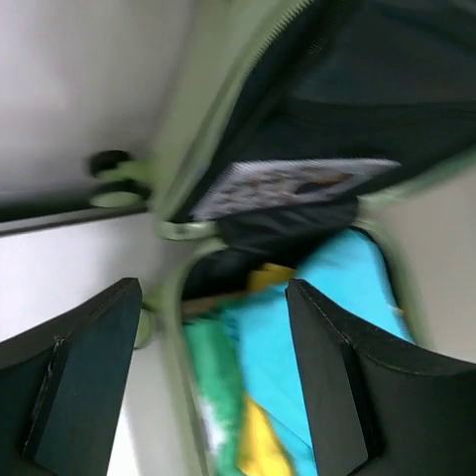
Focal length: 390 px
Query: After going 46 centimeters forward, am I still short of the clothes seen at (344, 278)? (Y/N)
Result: N.
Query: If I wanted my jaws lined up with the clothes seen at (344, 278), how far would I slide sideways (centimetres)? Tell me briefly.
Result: Something like 15.9 centimeters to the right.
